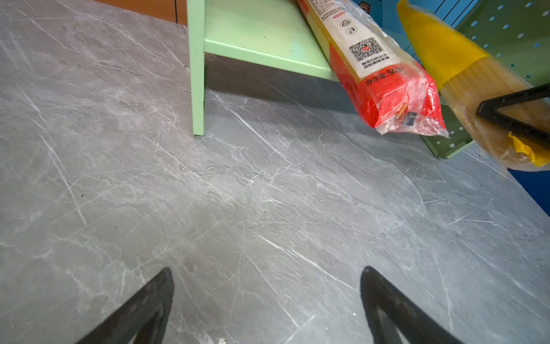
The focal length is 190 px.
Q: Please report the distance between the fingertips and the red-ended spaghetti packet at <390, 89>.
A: roughly 0.158 metres
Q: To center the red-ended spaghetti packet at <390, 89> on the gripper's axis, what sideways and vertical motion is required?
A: 0.099 metres to the right, 0.072 metres up
